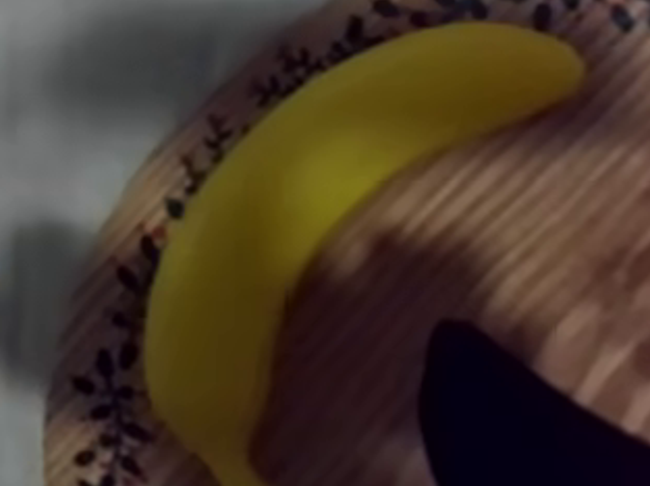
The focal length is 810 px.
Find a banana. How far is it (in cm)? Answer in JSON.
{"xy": [322, 200], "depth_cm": 18.5}
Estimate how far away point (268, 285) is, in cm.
18.9
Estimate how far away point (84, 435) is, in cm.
23.1
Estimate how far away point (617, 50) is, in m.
0.197
